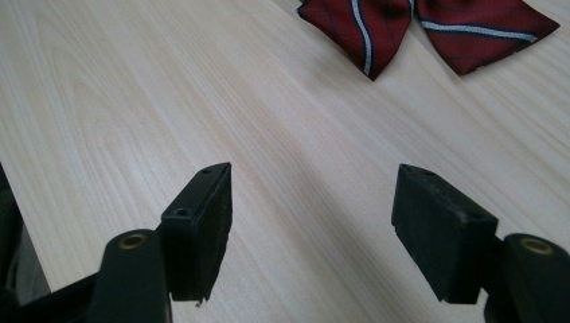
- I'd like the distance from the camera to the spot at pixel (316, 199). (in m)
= 0.162
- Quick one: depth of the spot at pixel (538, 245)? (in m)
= 0.064
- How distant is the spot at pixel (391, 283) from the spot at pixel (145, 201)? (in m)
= 0.145
